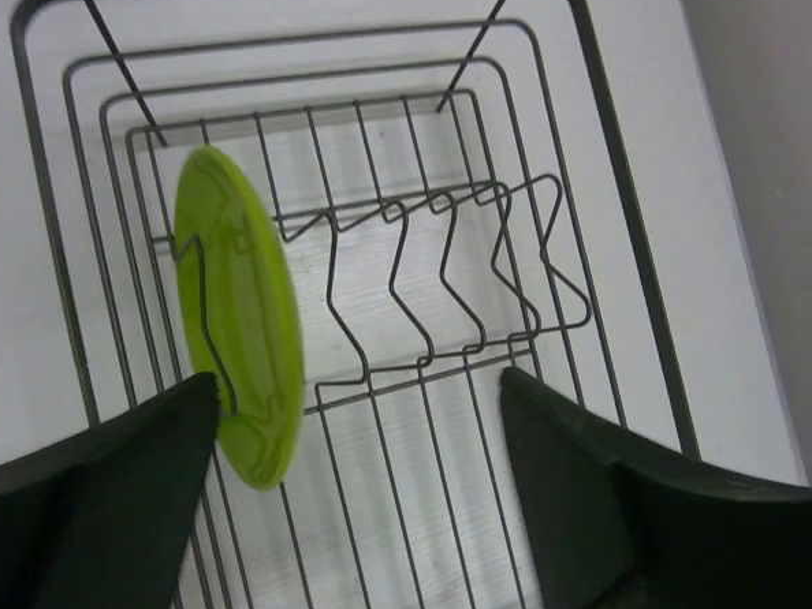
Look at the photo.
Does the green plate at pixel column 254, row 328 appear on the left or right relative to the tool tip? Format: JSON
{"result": "left"}
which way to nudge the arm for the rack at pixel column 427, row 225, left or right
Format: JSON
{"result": "right"}
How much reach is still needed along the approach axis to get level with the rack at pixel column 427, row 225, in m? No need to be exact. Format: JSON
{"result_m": 0.19}
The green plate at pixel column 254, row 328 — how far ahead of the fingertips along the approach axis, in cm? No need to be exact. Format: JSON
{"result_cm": 5}
